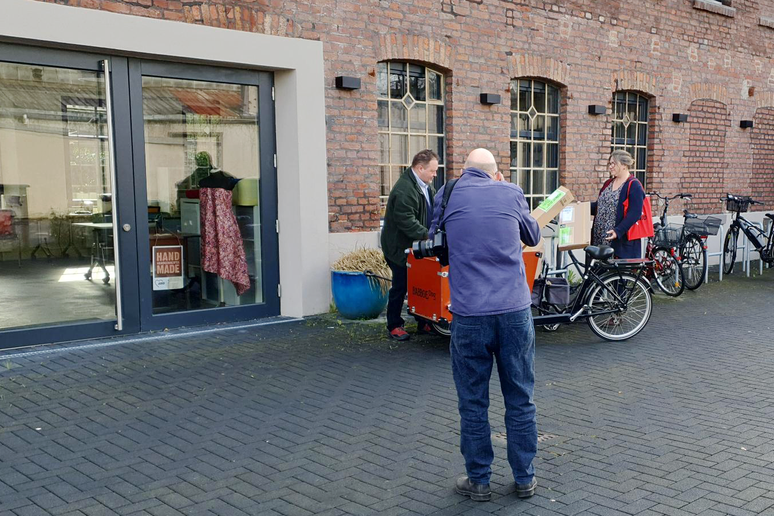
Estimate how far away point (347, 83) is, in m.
8.766
